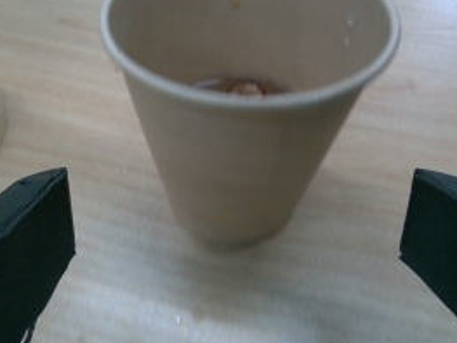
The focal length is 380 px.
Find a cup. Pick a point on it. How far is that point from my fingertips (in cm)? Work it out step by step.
Where the fingertips would meet: at (234, 182), depth ≈ 11.2 cm
Cup: at (264, 20), depth ≈ 13.8 cm
Forward = object depth - fingertip depth = 13.8 - 11.2 = 2.6 cm
Right of the fingertips ≈ 1.4 cm
Down from the fingertips ≈ -5.8 cm
Total distance = √(forward² + right² + down²) = √(2.6² + 1.4² + (-5.8)²) = 6.5 cm
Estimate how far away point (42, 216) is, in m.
0.07
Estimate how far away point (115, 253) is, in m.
0.14
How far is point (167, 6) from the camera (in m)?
0.13
